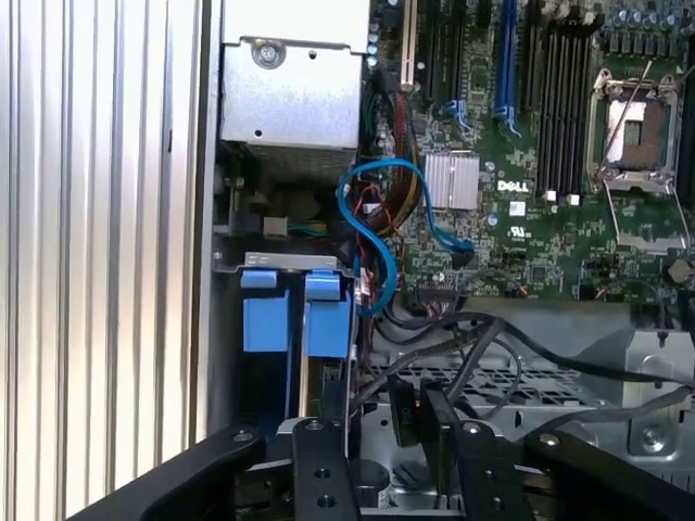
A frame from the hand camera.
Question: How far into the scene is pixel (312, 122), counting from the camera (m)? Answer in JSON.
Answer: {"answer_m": 0.195}

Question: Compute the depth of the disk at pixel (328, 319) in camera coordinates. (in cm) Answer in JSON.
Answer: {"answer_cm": 20.3}

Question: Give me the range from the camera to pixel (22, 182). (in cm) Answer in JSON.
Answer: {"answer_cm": 33.8}

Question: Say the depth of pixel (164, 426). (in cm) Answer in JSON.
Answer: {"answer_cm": 35.9}

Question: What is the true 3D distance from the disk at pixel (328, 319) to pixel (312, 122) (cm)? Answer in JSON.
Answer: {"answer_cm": 9.1}

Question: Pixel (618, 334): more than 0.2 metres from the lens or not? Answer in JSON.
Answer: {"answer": true}

